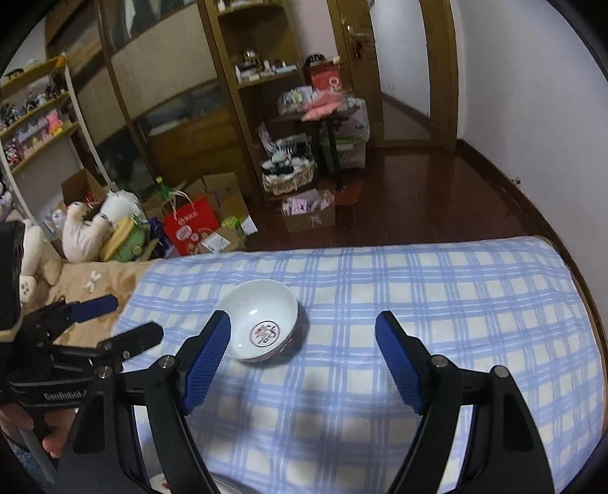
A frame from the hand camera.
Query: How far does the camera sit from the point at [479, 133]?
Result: 118.6 cm
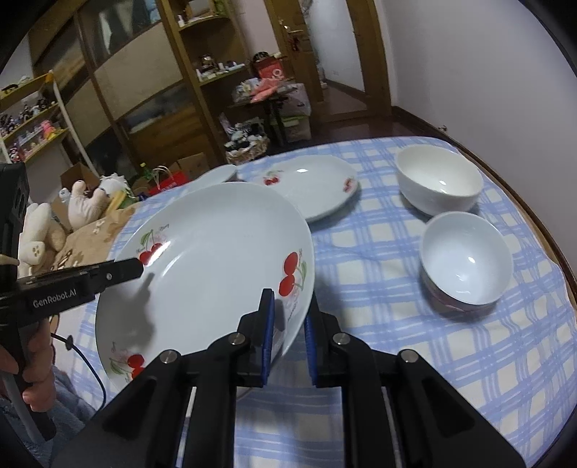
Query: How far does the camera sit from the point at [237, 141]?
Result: 129.8 cm
